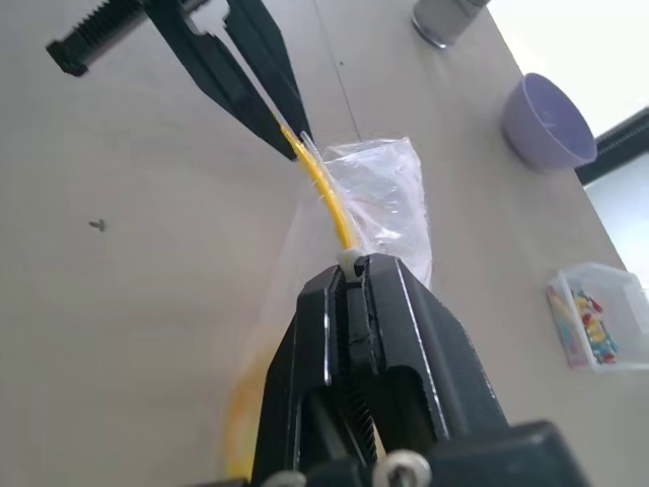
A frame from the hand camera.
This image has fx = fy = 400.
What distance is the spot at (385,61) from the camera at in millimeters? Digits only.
447
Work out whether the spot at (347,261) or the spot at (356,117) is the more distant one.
spot at (356,117)
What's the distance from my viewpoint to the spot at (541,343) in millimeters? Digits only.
377
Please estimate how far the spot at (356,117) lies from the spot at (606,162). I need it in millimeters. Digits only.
637
